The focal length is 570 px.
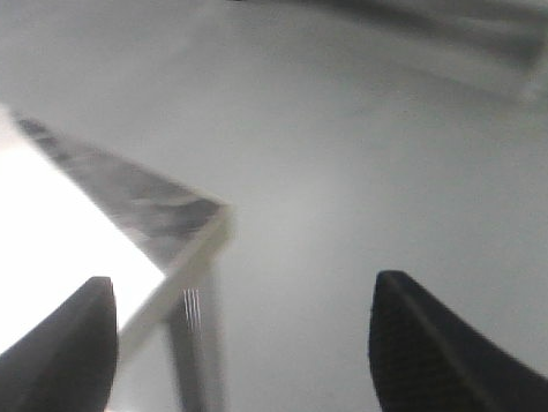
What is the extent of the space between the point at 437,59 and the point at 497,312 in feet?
3.728

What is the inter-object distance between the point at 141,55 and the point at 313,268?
1.166 meters

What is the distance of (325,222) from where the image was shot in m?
1.540

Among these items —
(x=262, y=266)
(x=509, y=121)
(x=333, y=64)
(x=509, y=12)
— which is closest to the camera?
(x=262, y=266)

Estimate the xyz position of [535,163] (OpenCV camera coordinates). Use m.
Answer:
(0.782, -0.130, 1.754)

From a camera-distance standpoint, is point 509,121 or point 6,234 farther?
point 509,121

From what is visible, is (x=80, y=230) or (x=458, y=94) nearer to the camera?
(x=80, y=230)

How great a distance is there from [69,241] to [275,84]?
1.656 metres

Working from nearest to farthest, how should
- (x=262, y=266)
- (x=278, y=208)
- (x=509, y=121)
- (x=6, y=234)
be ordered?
1. (x=6, y=234)
2. (x=262, y=266)
3. (x=278, y=208)
4. (x=509, y=121)

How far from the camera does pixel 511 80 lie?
208.1 cm

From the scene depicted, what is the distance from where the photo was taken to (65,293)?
0.392 metres

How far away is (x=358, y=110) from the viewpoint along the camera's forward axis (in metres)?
1.916

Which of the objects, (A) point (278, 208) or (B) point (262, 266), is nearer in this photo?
(B) point (262, 266)

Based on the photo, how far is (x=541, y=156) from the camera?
5.832 ft

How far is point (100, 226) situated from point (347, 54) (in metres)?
1.882

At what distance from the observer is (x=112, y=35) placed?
87.46 inches

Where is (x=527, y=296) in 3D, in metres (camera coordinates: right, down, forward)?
(0.596, 0.210, 1.402)

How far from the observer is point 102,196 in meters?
0.463

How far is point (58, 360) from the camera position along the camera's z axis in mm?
84

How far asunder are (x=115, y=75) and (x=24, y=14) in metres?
0.652

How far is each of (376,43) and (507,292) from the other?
1.198 metres

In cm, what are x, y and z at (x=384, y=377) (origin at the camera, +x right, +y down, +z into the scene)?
(2.2, 3.3, 11.6)

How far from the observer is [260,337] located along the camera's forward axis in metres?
1.284
